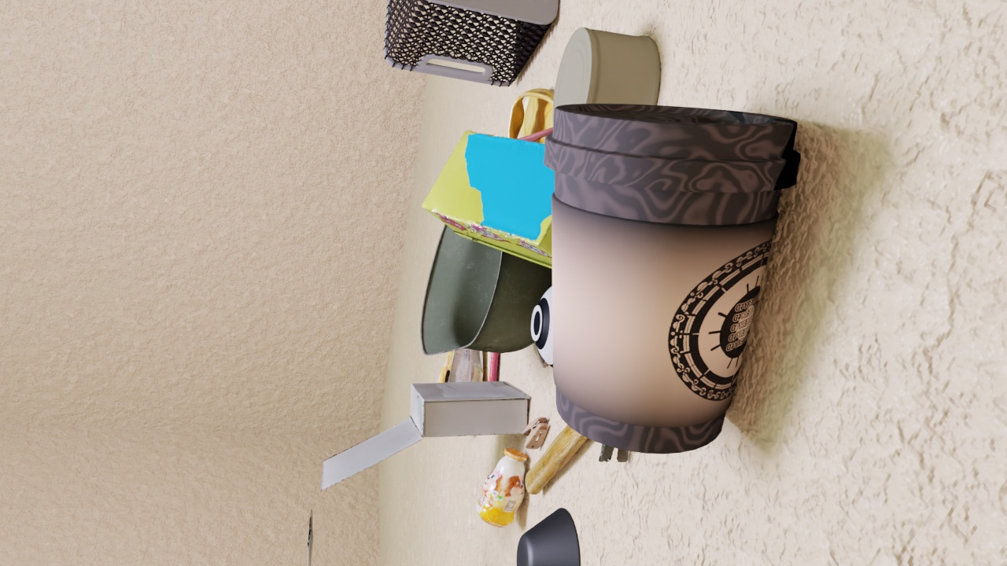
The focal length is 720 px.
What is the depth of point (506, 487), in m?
1.028
